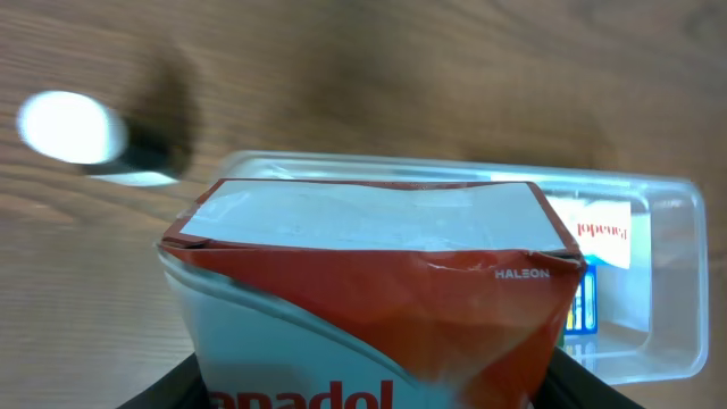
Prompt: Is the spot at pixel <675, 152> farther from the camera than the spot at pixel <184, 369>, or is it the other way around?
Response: spot at pixel <675, 152>

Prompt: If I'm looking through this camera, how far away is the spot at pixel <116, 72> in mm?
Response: 265

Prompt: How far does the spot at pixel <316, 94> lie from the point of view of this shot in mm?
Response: 297

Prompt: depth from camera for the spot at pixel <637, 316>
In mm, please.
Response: 297

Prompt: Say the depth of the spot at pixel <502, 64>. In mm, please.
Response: 337

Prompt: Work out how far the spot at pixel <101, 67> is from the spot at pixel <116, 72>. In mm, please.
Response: 10

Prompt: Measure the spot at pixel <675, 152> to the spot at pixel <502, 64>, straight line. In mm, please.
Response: 213

